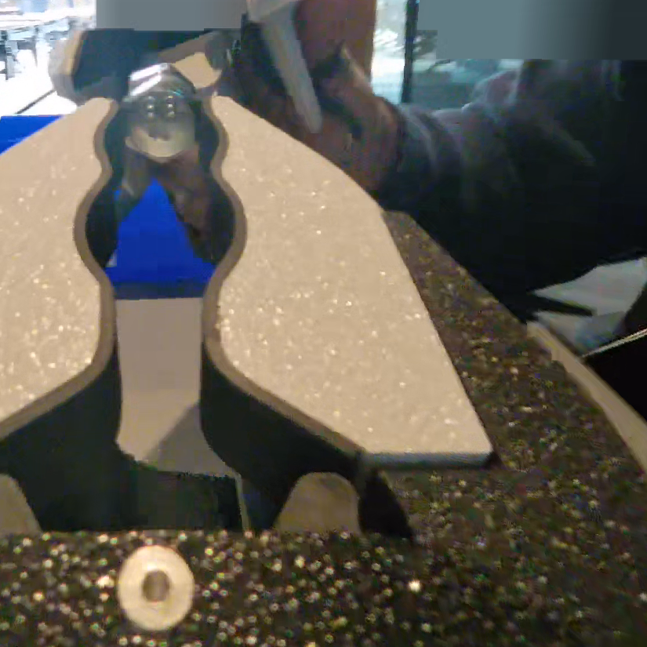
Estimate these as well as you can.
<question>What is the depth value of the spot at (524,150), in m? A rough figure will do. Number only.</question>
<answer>0.41</answer>
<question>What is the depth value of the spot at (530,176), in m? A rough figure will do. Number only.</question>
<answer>0.41</answer>
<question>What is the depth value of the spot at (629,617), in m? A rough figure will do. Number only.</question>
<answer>0.07</answer>
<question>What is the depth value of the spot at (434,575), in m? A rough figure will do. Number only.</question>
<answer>0.06</answer>
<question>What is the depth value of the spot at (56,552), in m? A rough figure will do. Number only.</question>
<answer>0.05</answer>
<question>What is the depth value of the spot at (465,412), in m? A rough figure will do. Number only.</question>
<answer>0.08</answer>
